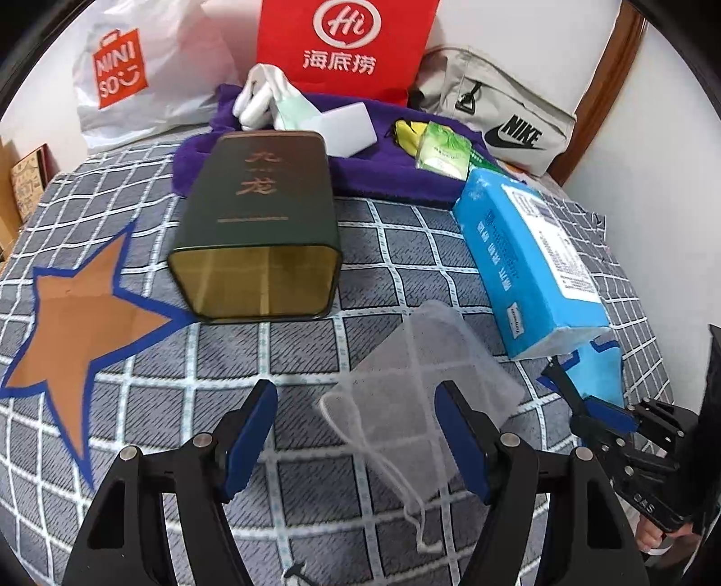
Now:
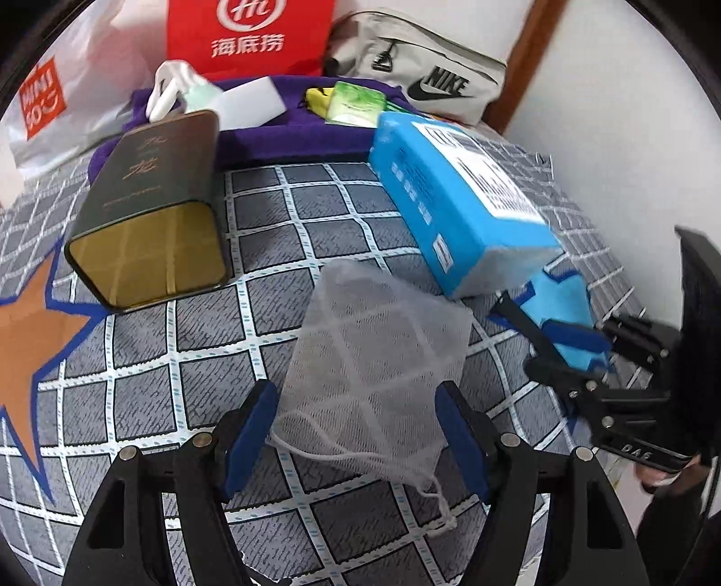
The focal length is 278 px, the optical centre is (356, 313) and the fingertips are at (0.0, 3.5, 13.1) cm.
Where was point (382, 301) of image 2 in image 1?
[456, 351]
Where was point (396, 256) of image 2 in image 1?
[473, 314]
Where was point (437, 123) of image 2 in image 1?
[519, 185]
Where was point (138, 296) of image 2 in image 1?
[229, 310]
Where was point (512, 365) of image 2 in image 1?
[552, 424]
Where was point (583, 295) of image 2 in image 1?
[618, 369]
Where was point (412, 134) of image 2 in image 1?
[501, 198]
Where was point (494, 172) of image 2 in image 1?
[566, 248]
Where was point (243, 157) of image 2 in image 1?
[338, 185]
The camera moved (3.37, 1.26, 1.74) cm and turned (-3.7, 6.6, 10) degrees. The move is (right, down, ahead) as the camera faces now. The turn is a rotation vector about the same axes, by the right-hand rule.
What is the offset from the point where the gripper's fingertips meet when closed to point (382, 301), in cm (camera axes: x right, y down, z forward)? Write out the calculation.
Same point in image 1: (456, 351)
Lens distortion: too large to triangulate
Depth: about 15.7 cm
Right of the camera = (x - centre x) * depth / focal length = (382 - 356) * 15.7 / 278 = 1.5 cm
Down from the camera = (y - centre y) * depth / focal length = (301 - 313) * 15.7 / 278 = -0.7 cm
Offset = (right, down, depth) - fingertips = (1.5, -0.7, 15.7) - (0.0, 3.5, 13.1) = (1.5, -4.2, 2.6) cm
Would the fingertips close on that exact spot? no
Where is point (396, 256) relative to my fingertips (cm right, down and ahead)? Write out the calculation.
Same point in image 1: (473, 314)
Lens distortion: too large to triangulate
Depth: about 17.8 cm
Right of the camera = (x - centre x) * depth / focal length = (396 - 356) * 17.8 / 278 = 2.6 cm
Down from the camera = (y - centre y) * depth / focal length = (256 - 313) * 17.8 / 278 = -3.6 cm
Offset = (right, down, depth) - fingertips = (2.6, -3.6, 17.8) - (0.0, 3.5, 13.1) = (2.6, -7.1, 4.7) cm
Would the fingertips close on that exact spot? no
